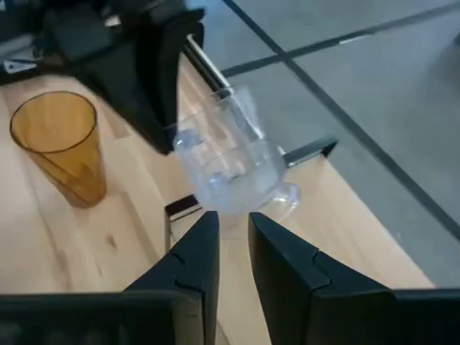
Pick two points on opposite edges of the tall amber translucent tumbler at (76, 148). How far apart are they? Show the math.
Physical size ≈ 13.8 cm
Edges: (32, 98), (105, 181)
Size in pixels = √((105 - 32)² + (181 - 98)²) = 111 px
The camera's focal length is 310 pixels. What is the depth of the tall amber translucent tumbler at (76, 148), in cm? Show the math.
Depth = focal length × physical size / size in pixels = 310 × 13.8 / 111 = 38.5 cm
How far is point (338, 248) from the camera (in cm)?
30.6
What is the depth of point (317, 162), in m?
0.360
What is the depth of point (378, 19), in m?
2.505
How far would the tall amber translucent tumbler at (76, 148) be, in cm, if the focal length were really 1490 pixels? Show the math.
Depth = focal length × physical size / size in pixels = 1490 × 13.8 / 111 = 185.2 cm
